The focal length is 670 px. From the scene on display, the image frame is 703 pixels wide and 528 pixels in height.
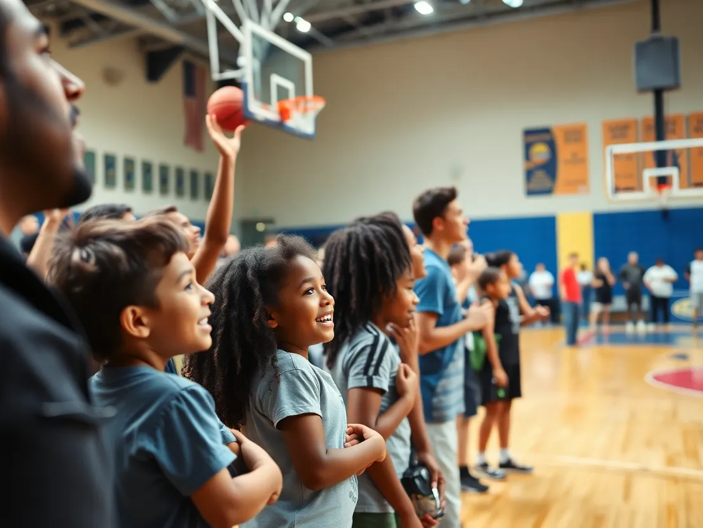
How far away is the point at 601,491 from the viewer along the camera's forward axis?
3.95 metres

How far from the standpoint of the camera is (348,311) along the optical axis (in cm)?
223

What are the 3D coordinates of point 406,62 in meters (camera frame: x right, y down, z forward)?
(1.33, -4.86, 16.08)

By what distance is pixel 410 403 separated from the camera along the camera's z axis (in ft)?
6.73

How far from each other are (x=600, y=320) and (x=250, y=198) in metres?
9.32

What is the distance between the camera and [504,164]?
15.3 metres

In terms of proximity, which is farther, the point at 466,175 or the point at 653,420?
the point at 466,175

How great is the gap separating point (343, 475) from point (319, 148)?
52.2 ft

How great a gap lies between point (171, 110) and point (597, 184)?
383 inches

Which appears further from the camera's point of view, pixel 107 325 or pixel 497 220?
pixel 497 220

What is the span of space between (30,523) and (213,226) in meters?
1.59

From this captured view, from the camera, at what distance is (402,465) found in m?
2.19

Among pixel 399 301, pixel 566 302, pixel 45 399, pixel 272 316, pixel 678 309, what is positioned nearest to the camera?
pixel 45 399

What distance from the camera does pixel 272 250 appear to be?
1781 millimetres

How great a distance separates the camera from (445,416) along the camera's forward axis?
2.83 metres

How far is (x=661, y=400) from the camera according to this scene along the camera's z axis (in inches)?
255

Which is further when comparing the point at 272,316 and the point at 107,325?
the point at 272,316

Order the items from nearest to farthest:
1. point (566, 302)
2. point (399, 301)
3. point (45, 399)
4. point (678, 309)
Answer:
1. point (45, 399)
2. point (399, 301)
3. point (566, 302)
4. point (678, 309)

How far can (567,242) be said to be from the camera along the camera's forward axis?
48.2ft

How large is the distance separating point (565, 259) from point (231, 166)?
13626 mm

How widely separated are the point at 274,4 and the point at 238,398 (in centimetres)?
1361

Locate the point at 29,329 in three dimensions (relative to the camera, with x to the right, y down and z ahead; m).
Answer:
(-0.27, 0.05, 0.55)

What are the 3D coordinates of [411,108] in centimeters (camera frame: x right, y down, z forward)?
(146, -376, 1614)
